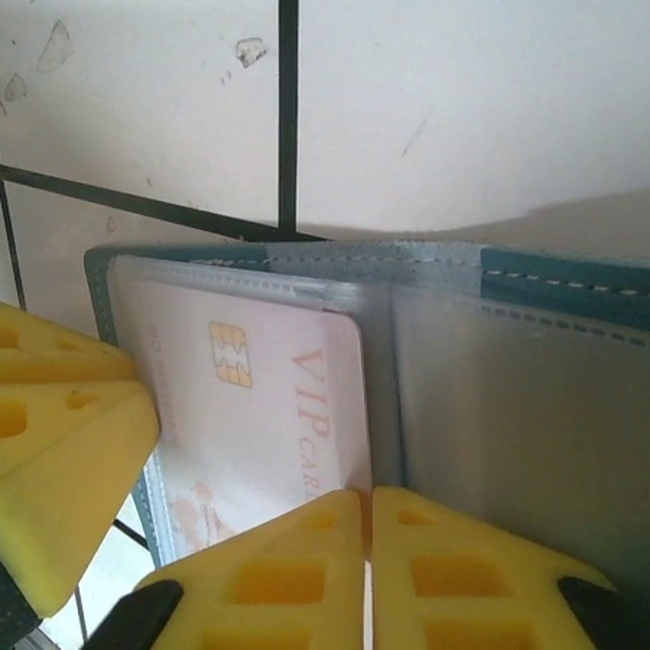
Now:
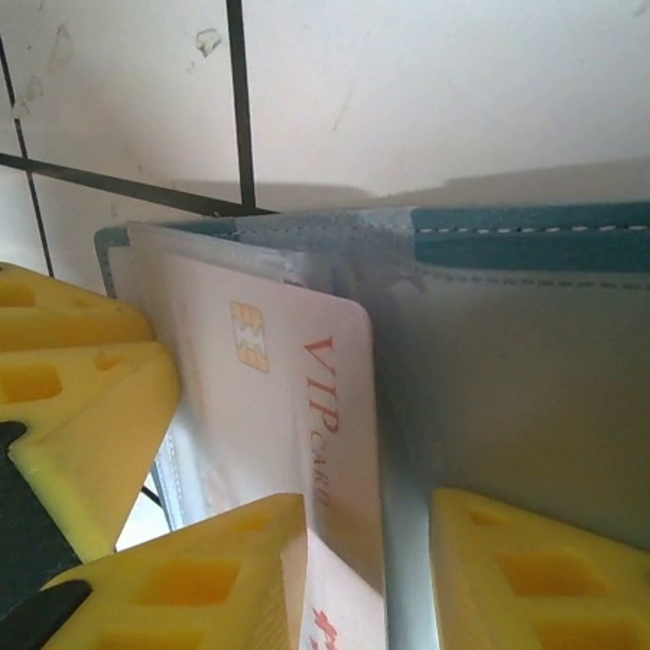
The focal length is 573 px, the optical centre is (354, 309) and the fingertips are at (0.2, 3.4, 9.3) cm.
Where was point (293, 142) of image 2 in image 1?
[351, 165]
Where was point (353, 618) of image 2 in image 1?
out of view
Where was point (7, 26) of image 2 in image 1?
out of view
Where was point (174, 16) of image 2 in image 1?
[208, 21]
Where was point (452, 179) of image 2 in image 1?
[539, 208]
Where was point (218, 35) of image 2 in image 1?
[265, 45]
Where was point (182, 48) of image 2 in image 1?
[216, 56]
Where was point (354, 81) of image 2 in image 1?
[433, 104]
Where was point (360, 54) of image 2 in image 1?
[443, 76]
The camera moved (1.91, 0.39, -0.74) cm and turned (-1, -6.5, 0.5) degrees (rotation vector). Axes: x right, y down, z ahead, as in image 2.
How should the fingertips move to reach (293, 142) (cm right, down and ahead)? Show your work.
In image 1: (351, 165)
Lens distortion: small
Corrected for the turn = (351, 165) rotated by (1, 6.5, -0.5) degrees = (415, 153)
Parallax in x = 415 - 293 = 122 px
Pixels from centre = 415 - 354 = 61 px
Depth = (focal length × move right - pixels from centre × move ahead) / parallax = (573 × 1.91 - 61 × (-0.74)) / 122 = (1094.43 - (-45.14)) / 122 = 1139.57 / 122 = 9.3 cm
Right of the camera = (x - centre x) × depth / focal length = (293 - 354) × 9.3 / 573 = -1.0 cm
Down from the camera = (y - centre y) × depth / focal length = (142 - 309) × 9.3 / 573 = -2.7 cm
From the fingertips = (right, down, depth) - fingertips = (-1.0, -2.7, 9.3) - (0.2, 3.4, 9.3) = (-1.2, -6.1, 0.0) cm
Between the fingers? no
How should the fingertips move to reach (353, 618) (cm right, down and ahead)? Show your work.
In image 1: out of view, so can't triangulate
Depth ≈ 9.9 cm
Right of the camera = (x - centre x) × depth / focal length = (353 - 354) × 9.9 / 573 = 0.0 cm
Down from the camera = (y - centre y) × depth / focal length = (618 - 309) × 9.9 / 573 = 5.3 cm
From the fingertips = (right, down, depth) - fingertips = (0.0, 5.3, 9.9) - (0.2, 3.4, 9.3) = (-0.2, 1.9, 0.6) cm
Between the fingers? no
